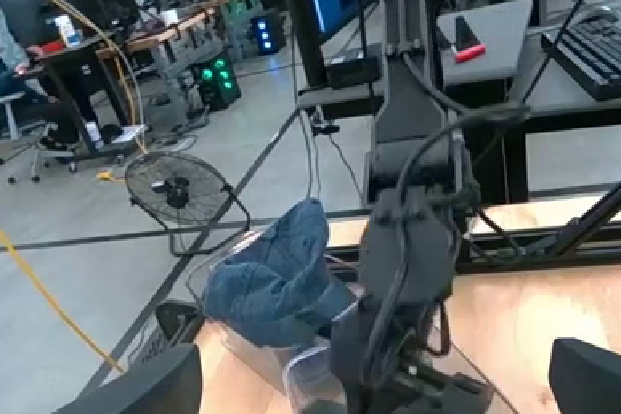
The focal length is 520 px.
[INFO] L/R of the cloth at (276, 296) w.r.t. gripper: left
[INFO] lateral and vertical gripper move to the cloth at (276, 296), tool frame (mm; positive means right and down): [-53, 133]
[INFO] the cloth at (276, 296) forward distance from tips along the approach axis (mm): 348
